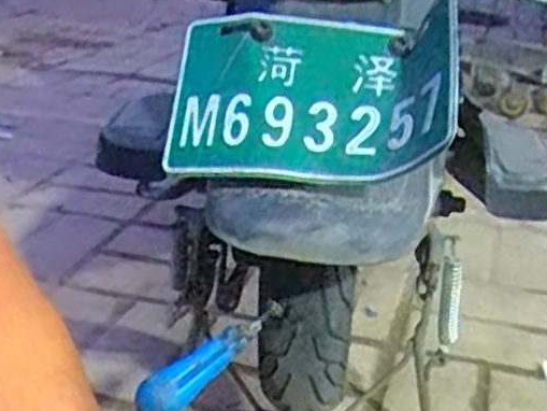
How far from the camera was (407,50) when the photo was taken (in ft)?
1.545

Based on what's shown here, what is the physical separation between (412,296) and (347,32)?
59.0 cm

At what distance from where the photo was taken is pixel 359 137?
45.6cm

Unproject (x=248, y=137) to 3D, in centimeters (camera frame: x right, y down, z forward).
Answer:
(-1.4, -3.9, 46.5)

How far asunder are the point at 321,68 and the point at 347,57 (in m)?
0.017

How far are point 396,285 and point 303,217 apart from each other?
0.603 m

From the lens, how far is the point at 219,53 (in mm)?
488

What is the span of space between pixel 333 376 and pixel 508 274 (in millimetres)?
597

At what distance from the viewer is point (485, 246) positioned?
1.159 meters

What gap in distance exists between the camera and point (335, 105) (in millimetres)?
466

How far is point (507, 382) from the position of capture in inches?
33.21

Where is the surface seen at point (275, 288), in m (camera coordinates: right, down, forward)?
(0.001, 0.054, 0.534)

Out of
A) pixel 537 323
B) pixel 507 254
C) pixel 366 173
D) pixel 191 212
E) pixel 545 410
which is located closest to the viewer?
pixel 366 173

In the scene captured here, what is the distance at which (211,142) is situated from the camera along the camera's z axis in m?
0.473

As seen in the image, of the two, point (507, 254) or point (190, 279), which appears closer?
point (190, 279)

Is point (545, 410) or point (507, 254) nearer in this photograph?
point (545, 410)

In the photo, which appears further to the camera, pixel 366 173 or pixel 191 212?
pixel 191 212

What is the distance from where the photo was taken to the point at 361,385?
0.840 m

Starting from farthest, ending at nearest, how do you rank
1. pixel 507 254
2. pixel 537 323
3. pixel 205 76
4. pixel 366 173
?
pixel 507 254, pixel 537 323, pixel 205 76, pixel 366 173

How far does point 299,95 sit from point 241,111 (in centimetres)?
3.5

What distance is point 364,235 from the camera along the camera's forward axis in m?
0.438

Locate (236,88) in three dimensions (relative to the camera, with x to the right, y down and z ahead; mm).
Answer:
(-21, -67, 473)

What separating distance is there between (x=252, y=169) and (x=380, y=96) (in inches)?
3.33
